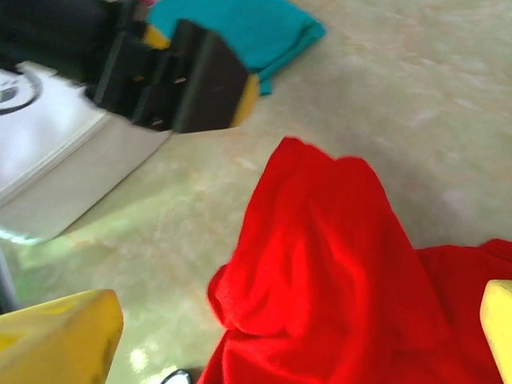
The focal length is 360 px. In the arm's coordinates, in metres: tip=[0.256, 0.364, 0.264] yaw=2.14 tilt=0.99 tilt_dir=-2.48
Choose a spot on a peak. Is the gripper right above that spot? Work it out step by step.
Peak: at (319, 244)
Where the gripper would land: (340, 352)
Error right in the picture ≈ -0.008 m
Error up in the picture ≈ 0.067 m
Picture right, in the arm's axes = (cos(yaw), sin(yaw)) = (cos(2.14), sin(2.14)) = (-0.539, 0.842)
Picture up, in the arm's axes = (-sin(yaw), cos(yaw)) = (-0.842, -0.539)
Move = error right × picture right + error up × picture up = -0.008 × (-0.539, 0.842) + 0.067 × (-0.842, -0.539) = (-0.052, -0.043) m
Target = tip + move = (0.256, 0.364) + (-0.052, -0.043) = (0.204, 0.321) m
Distance to move = √((-0.052)² + (-0.043)²) = 0.067 m
Lined up (within 0.02 m)? 0.067 ≥ 0.02, so no
